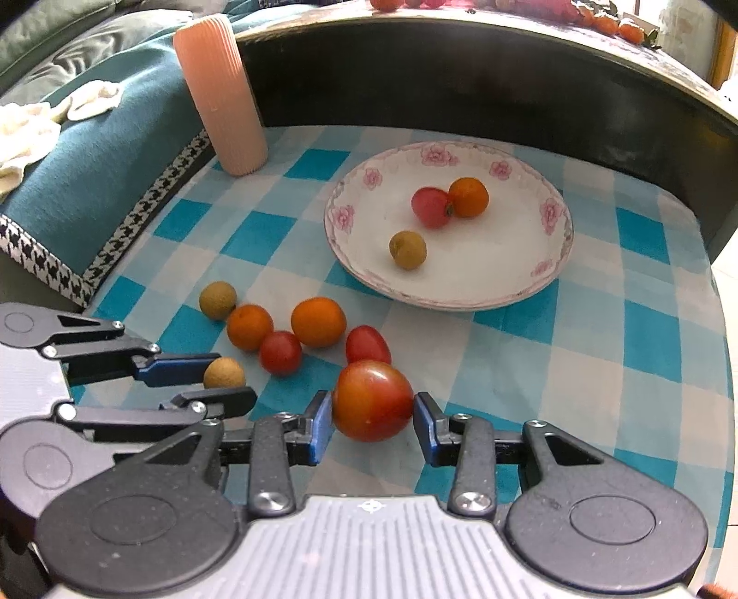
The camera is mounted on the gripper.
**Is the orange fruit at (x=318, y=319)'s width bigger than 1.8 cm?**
yes

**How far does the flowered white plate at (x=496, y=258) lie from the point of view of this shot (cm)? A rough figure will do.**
about 23 cm

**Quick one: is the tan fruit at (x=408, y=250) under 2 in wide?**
yes

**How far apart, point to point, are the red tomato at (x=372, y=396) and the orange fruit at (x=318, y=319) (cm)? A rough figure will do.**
about 9 cm

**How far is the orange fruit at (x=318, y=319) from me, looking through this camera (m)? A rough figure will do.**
about 0.21 m

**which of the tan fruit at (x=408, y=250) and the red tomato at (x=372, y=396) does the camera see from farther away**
the tan fruit

